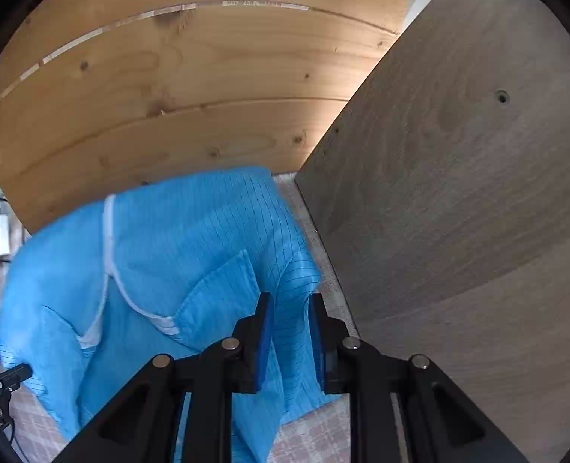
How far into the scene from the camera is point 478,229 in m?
0.09

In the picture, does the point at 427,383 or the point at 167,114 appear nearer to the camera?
the point at 427,383

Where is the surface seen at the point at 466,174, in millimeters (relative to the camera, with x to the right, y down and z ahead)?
(89, -29, 85)

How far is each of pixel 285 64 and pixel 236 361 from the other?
0.20 m

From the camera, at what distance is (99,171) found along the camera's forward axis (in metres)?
0.15

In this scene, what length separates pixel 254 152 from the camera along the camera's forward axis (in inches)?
8.55

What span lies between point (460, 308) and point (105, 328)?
0.26 m

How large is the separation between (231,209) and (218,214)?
11mm

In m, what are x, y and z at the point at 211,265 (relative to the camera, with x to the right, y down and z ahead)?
(-0.056, 0.026, 0.170)

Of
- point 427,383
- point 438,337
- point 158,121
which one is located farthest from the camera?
point 158,121

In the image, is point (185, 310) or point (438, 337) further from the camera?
point (185, 310)

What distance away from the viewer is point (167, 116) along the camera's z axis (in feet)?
0.49

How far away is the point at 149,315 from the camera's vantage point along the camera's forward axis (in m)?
0.14

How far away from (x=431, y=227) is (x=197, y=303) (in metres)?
0.16

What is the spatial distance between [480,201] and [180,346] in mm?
214

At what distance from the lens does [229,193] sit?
0.19 meters

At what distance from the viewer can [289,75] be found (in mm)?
161

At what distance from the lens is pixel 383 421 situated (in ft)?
0.13

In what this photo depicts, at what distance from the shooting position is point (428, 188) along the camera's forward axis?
0.11 m

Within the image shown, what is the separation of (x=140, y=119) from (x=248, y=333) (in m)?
0.17

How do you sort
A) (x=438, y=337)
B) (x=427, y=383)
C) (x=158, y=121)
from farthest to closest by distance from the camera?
1. (x=158, y=121)
2. (x=438, y=337)
3. (x=427, y=383)

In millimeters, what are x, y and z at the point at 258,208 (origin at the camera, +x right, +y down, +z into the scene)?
(-20, -18, 179)

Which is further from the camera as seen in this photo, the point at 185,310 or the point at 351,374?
the point at 185,310
